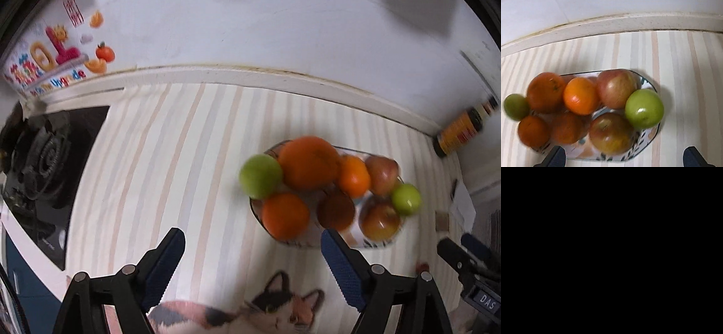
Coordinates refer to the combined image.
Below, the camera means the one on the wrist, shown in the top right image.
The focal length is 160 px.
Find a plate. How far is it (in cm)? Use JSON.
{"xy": [645, 143], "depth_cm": 22.7}
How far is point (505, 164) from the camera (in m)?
0.284
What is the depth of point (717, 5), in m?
0.248
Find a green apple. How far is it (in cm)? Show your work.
Location: (644, 108)
Edge pixels: (632, 93), (656, 125)
Size in the image = sqrt((656 - 632)**2 + (125 - 93)**2) = 40 px
Physical size ~ 5.4 cm
Depth = focal length * physical size / size in the image = 160 * 5.4 / 40 = 21.6 cm
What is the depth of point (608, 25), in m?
0.330
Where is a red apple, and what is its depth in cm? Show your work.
Location: (611, 134)
Edge pixels: (597, 117), (626, 151)
Size in the image = sqrt((626 - 597)**2 + (151 - 117)**2) = 45 px
Physical size ~ 6.1 cm
Depth = focal length * physical size / size in the image = 160 * 6.1 / 45 = 21.7 cm
